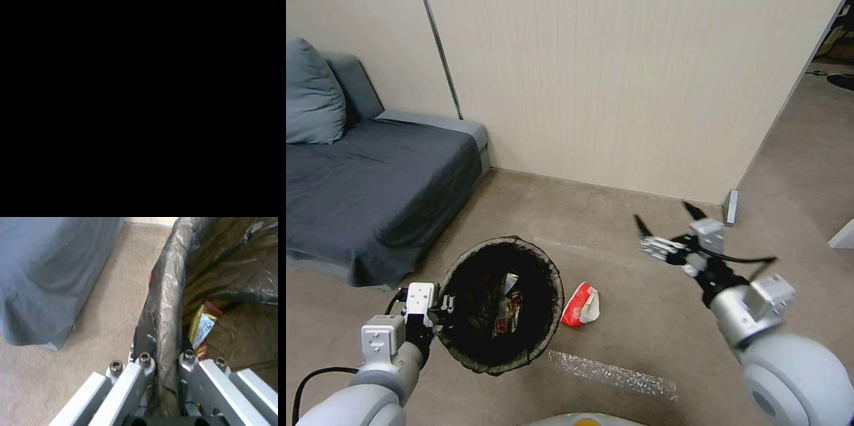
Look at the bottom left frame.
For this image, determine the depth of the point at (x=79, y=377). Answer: Around 20.7 in.
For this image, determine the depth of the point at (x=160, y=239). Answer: Around 34.1 in.
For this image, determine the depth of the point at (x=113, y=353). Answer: Around 21.9 in.
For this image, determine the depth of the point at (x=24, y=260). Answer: Around 14.3 in.
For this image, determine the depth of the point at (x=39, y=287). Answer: Around 15.1 in.
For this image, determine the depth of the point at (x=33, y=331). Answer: Around 16.1 in.
